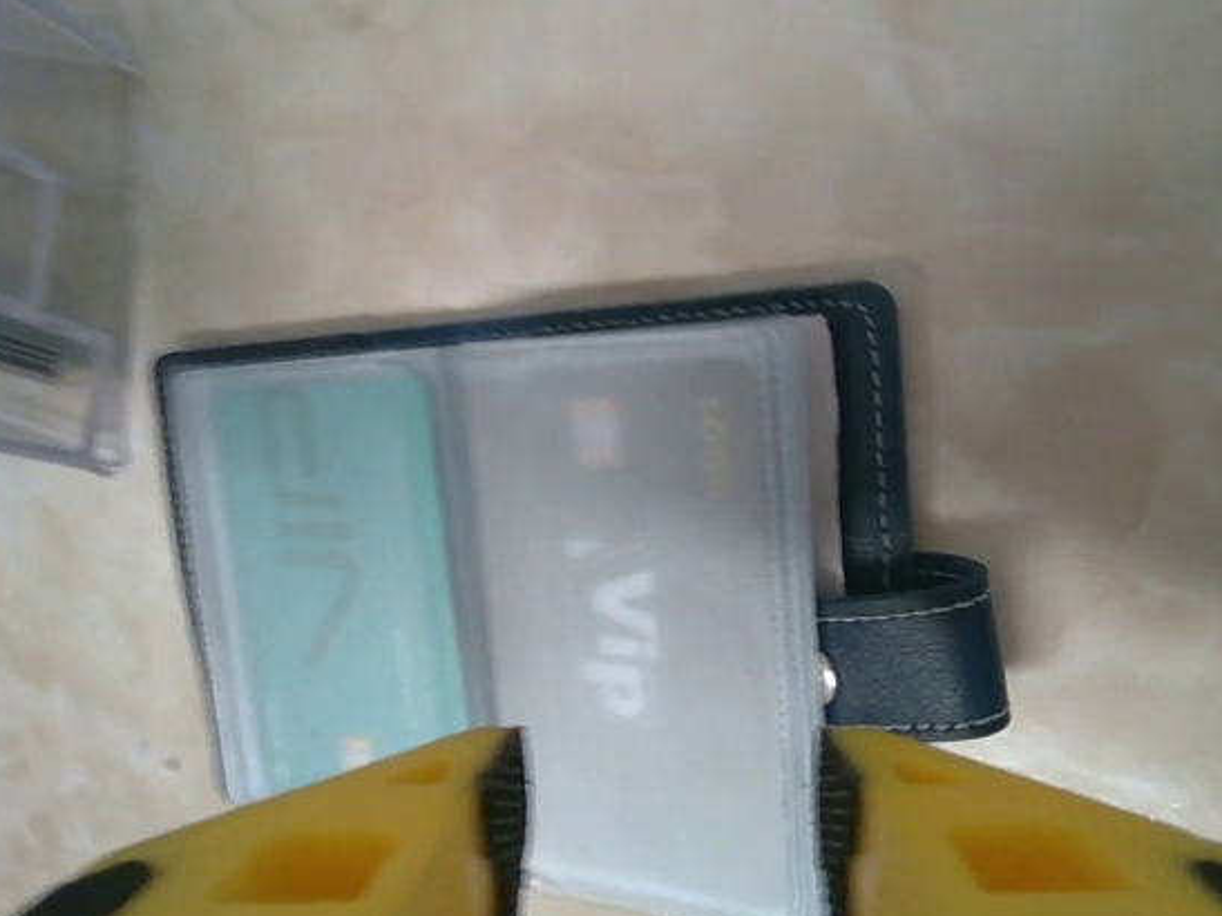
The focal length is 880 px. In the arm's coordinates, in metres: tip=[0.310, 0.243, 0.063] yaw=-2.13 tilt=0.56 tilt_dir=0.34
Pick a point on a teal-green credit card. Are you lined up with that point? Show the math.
Teal-green credit card: at (342, 651)
Spot straight below the gripper: (788, 654)
Offset right in the picture: about -0.089 m
Offset up in the picture: about -0.014 m
Picture right, in the arm's axes = (cos(yaw), sin(yaw)) = (cos(-2.13), sin(-2.13)) = (-0.531, -0.848)
Picture up, in the arm's axes = (-sin(yaw), cos(yaw)) = (0.848, -0.531)
Move = offset right * picture right + offset up * picture up = -0.089 * (-0.531, -0.848) + (-0.014) * (0.848, -0.531) = (0.035, 0.083) m
New position = tip + move = (0.310, 0.243) + (0.035, 0.083) = (0.345, 0.326) m
Distance to move = sqrt(0.035^2 + 0.083^2) = 0.090 m
Lined up (within 0.02 m)? 0.090 >= 0.02, so no
